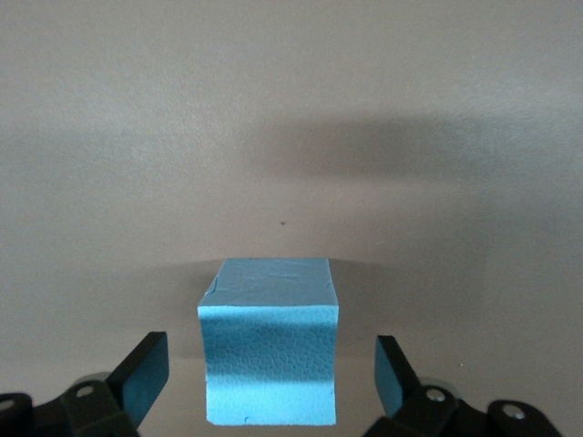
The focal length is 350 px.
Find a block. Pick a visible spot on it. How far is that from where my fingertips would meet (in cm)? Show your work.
Where the fingertips would meet: pixel (272, 355), depth ≈ 16.4 cm
Block: pixel (270, 364), depth ≈ 14.6 cm
Ahead = object depth - fingertip depth = 14.6 - 16.4 = -1.8 cm
Right of the fingertips ≈ 0.0 cm
Down from the fingertips ≈ -0.3 cm
Straight-line distance = √(ahead² + right² + down²) = √((-1.8)² + 0.0² + (-0.3)²) = 1.8 cm
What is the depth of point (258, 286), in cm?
15.9
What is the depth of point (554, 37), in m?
0.170
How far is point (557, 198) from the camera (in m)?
0.186
